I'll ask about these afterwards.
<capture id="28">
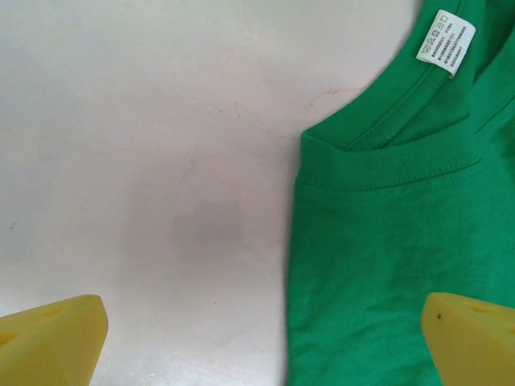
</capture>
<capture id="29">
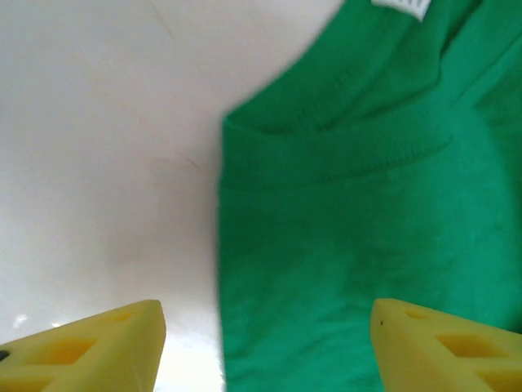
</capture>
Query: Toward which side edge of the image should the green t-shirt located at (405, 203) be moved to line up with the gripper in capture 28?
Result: left
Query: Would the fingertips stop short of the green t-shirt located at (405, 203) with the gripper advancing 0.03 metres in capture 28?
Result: Yep
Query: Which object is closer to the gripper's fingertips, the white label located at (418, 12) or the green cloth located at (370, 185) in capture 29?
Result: green cloth
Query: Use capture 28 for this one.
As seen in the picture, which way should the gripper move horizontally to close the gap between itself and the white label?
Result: right
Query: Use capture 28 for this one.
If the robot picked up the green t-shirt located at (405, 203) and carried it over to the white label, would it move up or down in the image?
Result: up
